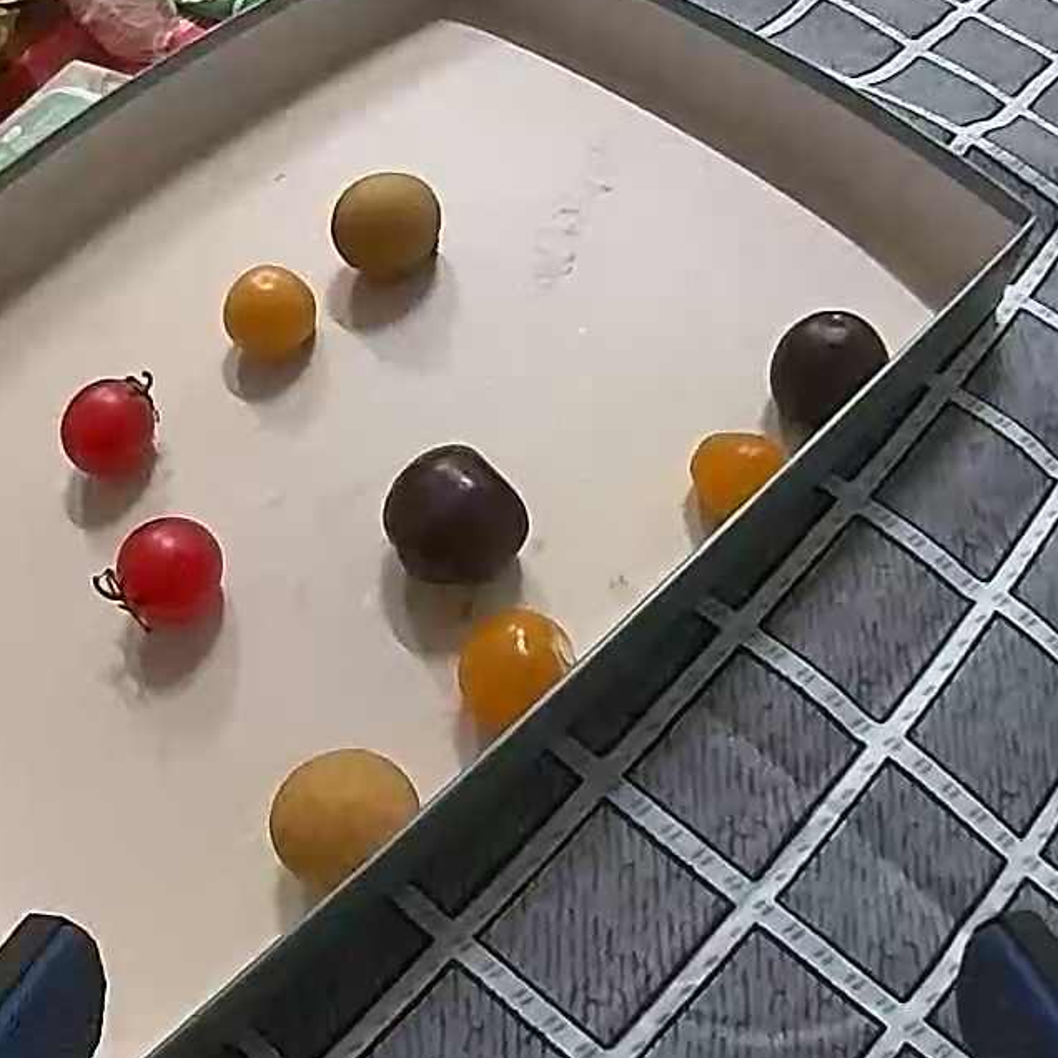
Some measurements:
(1) To reach the white tray located at (649, 192), which vertical direction in the picture must the dark purple fruit located at (454, 523) travel?
Solution: up
(2) Relative to the white tray located at (649, 192), is the dark purple fruit located at (454, 523) on the left or the right in the image?
Solution: left
(3) For grasp planning: is the width of the dark purple fruit located at (454, 523) more than 1.4 centimetres? (Y/N)
Solution: Y
